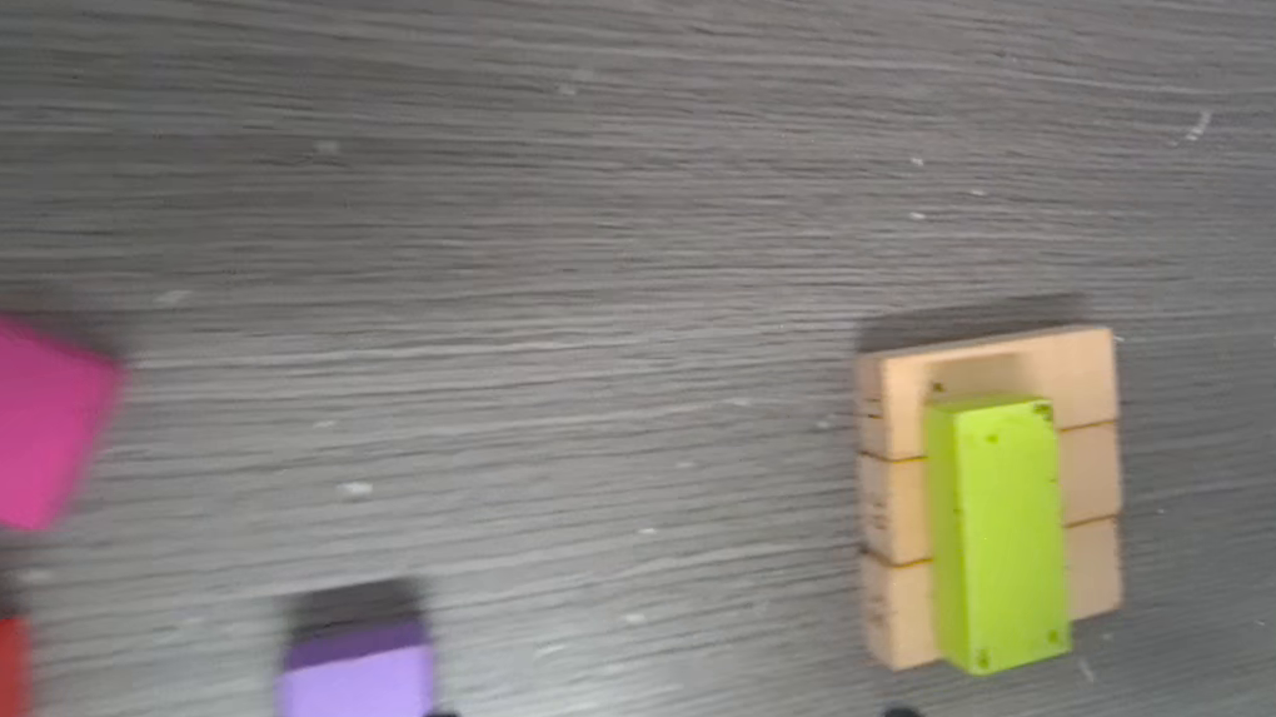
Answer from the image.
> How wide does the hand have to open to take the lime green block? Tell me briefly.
3.3 centimeters wide.
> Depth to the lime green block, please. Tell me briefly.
About 20.6 centimeters from the camera.
